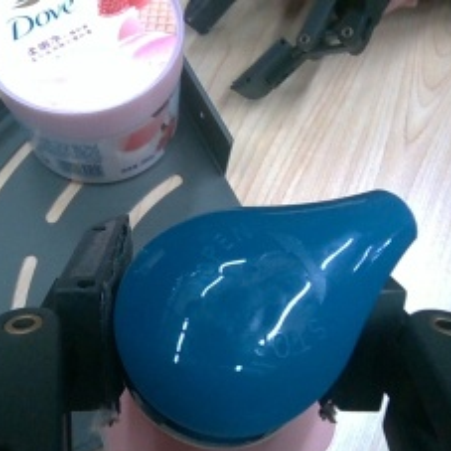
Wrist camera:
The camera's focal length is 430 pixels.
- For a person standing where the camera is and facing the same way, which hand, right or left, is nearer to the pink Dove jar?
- left
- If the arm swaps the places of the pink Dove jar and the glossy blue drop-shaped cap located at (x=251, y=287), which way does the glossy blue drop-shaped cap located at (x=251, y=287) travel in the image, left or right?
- left
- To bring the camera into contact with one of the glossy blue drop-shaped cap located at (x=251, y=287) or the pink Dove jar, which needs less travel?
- the glossy blue drop-shaped cap
